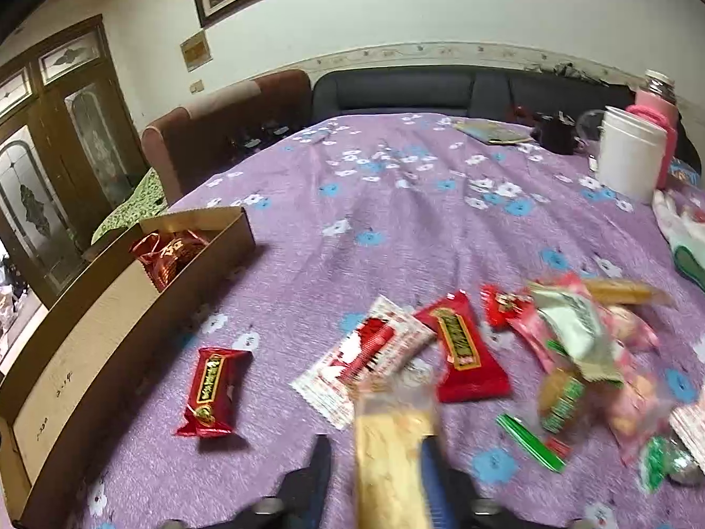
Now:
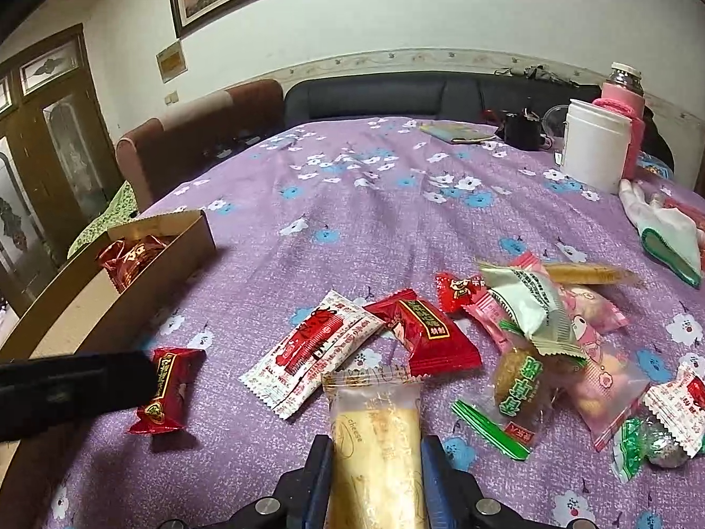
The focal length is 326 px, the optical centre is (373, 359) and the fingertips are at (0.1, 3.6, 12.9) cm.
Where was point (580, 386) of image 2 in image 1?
[615, 406]
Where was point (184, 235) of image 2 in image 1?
[225, 233]
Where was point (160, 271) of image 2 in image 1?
[201, 268]
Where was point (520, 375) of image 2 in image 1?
[562, 394]
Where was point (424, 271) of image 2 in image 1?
[470, 281]
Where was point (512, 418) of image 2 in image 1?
[554, 433]
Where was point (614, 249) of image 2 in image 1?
[648, 265]
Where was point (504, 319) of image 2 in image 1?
[550, 339]
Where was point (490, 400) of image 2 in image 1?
[533, 415]
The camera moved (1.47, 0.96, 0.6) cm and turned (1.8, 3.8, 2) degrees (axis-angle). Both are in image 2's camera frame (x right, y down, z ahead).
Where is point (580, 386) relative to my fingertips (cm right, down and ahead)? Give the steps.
In image 1: (615, 406)
Lens distortion: too large to triangulate
Depth by eye ≈ 11.7 cm
Right of the camera ≈ 8.7 cm
Down from the camera ≈ 1.1 cm
Offset = (right, down, depth) − fingertips = (8.7, 1.1, 11.7) − (0.1, 3.6, 12.9) = (8.6, -2.5, -1.2) cm
If I closed now, would that point be between the fingertips? no
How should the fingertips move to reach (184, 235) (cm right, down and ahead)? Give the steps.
In image 1: (225, 233)
Lens distortion: too large to triangulate
Depth by eye ≈ 21.1 cm
Right of the camera ≈ -14.9 cm
Down from the camera ≈ -9.7 cm
Offset = (right, down, depth) − fingertips = (-14.9, -9.7, 21.1) − (0.1, 3.6, 12.9) = (-15.0, -13.3, 8.2) cm
If I closed now, would that point be between the fingertips? no
